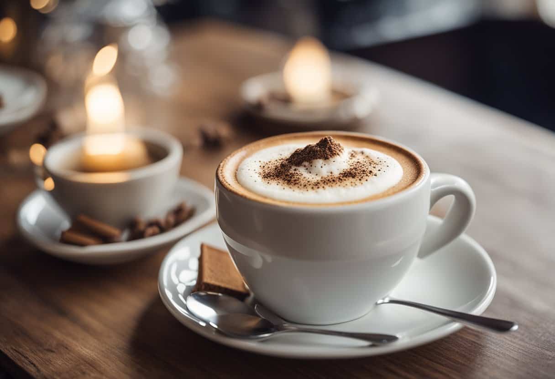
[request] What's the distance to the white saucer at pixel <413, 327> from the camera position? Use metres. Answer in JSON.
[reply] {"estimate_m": 0.412}
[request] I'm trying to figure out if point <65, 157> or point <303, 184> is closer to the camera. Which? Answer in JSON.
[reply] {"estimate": "point <303, 184>"}
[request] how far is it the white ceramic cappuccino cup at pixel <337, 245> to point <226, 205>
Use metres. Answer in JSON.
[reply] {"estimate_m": 0.058}
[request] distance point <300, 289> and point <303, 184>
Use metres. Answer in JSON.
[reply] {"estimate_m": 0.048}
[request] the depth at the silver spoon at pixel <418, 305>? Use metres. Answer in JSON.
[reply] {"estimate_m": 0.418}
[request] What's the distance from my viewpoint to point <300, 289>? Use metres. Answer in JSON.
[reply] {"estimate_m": 0.414}
